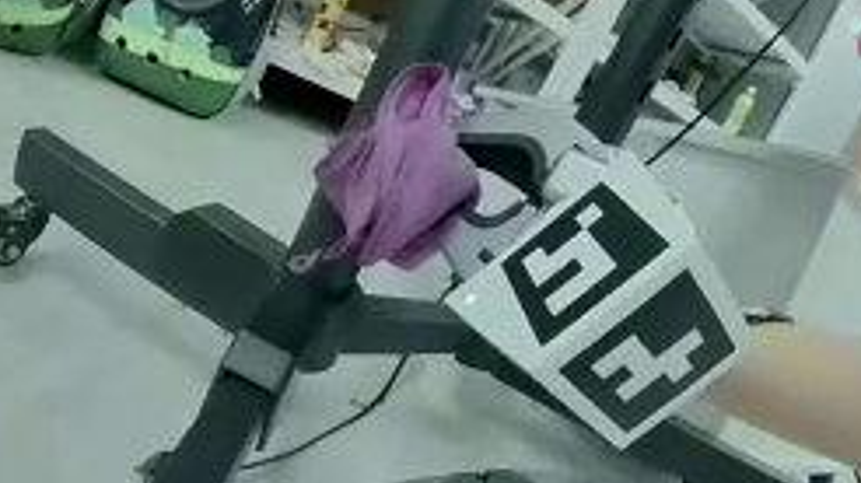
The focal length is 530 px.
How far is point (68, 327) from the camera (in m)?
0.359
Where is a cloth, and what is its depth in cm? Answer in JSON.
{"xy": [386, 159], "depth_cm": 25.8}
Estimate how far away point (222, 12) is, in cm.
92.6
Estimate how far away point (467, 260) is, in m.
0.257
